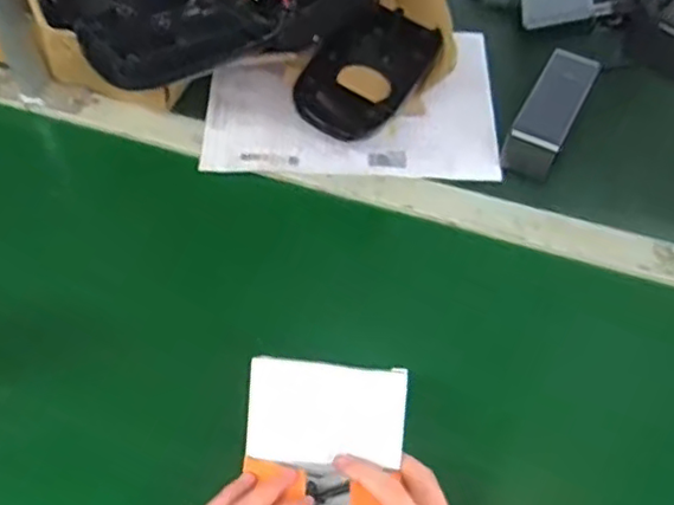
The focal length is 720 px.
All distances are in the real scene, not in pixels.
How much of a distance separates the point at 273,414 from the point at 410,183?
33.1 centimetres

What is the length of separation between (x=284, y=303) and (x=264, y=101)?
0.304 metres

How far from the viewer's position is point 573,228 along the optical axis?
0.699 m

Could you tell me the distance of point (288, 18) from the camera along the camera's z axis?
2.088 ft

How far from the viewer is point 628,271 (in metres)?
0.682

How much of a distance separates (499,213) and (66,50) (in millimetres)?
423

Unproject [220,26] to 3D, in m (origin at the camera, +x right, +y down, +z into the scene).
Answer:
(-0.095, -0.184, 0.597)

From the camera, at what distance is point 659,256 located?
0.673m

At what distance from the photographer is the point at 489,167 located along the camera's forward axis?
0.719 meters

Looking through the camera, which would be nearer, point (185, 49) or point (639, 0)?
point (185, 49)

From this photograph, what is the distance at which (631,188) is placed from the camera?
2.401 ft

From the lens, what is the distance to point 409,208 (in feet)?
2.336

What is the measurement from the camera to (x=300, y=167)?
2.363 ft

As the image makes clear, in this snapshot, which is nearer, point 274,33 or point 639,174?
point 274,33

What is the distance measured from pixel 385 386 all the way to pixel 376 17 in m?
0.409

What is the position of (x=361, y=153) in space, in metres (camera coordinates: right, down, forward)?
(0.024, -0.099, 0.733)

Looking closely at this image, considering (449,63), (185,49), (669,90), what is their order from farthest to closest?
(669,90) → (449,63) → (185,49)

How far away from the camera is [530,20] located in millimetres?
814

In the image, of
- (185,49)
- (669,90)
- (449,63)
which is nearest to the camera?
(185,49)

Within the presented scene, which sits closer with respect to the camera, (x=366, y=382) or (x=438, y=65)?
(x=366, y=382)

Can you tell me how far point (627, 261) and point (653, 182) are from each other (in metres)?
0.105

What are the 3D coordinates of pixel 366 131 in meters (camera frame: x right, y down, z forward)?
(0.026, -0.109, 0.661)

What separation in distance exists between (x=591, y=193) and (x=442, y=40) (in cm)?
20.8
